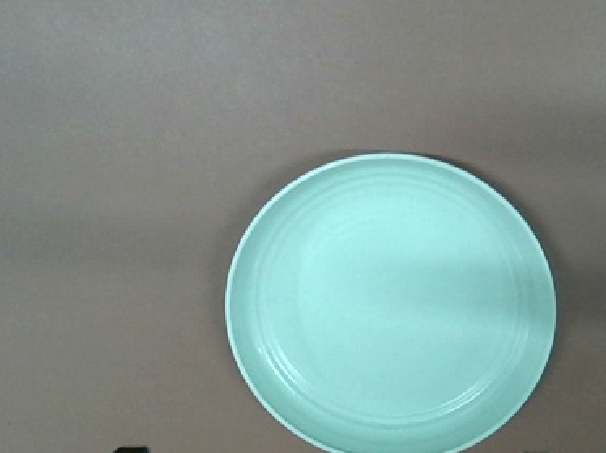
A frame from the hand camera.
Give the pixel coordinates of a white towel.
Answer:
not visible
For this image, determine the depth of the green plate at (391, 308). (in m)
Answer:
0.394
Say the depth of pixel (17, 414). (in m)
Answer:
0.466
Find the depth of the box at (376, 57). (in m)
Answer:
box not visible
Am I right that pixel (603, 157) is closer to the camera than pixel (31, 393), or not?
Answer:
yes
